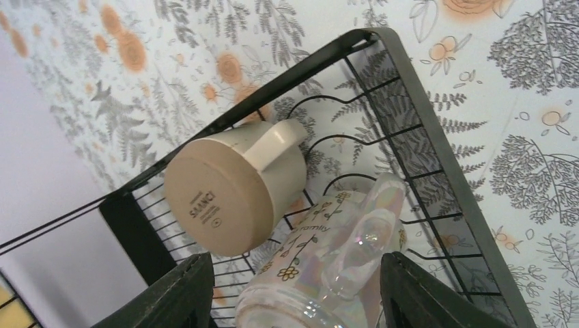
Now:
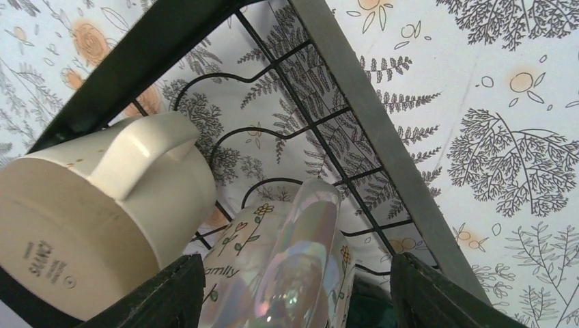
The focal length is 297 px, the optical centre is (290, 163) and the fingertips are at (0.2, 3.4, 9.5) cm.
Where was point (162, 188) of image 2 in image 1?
[281, 169]
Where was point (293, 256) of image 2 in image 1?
[374, 217]
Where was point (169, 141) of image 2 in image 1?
[296, 138]
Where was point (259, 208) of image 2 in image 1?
[339, 194]
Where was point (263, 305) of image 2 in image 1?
[357, 238]
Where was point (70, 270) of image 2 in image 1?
[221, 213]
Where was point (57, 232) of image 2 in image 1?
[224, 185]
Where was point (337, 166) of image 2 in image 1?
[403, 168]
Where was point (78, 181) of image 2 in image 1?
[237, 156]
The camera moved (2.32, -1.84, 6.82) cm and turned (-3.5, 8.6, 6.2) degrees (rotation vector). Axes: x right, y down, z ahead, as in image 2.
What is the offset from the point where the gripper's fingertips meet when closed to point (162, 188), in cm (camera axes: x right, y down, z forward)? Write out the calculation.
Match in image 1: (281, 169)
Lens distortion: small
Corrected for the turn = (281, 169) rotated by (3.5, -8.6, -6.2) degrees = (236, 154)
Disparity in x = 236 - 162 = 74 px
Pixels from centre = 236 - 290 = -54 px
Depth = (focal length * move right - pixels from centre * move ahead) / disparity = (297 * 2.32 - (-54) * 6.82) / 74 = (689.04 - (-368.28)) / 74 = 1057.32 / 74 = 14.3 cm
Right of the camera = (x - centre x) * depth / focal length = (162 - 290) * 14.3 / 297 = -6.2 cm
Down from the camera = (y - centre y) * depth / focal length = (188 - 163) * 14.3 / 297 = 1.2 cm
Offset = (right, down, depth) - fingertips = (-6.2, 1.2, 14.3) - (0.2, 3.4, 9.5) = (-6.4, -2.2, 4.8) cm
Is that point where the fingertips would close? no
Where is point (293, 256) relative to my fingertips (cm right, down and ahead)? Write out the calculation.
Match in image 1: (374, 217)
Lens distortion: small
Corrected for the turn = (374, 217) rotated by (3.5, -8.6, -6.2) degrees = (331, 190)
Disparity in y = 190 - 256 = -66 px
Pixels from centre = 190 - 163 = 27 px
Depth = (focal length * move down - pixels from centre * move ahead) / disparity = (297 * (-1.84) - 27 * 6.82) / (-66) = (-546.48 - 184.14) / (-66) = -730.62 / (-66) = 11.1 cm
Right of the camera = (x - centre x) * depth / focal length = (293 - 290) * 11.1 / 297 = 0.1 cm
Down from the camera = (y - centre y) * depth / focal length = (256 - 163) * 11.1 / 297 = 3.5 cm
Offset = (right, down, depth) - fingertips = (0.1, 3.5, 11.1) - (0.2, 3.4, 9.5) = (-0.1, 0.1, 1.6) cm
Is that point where the fingertips would close? maybe
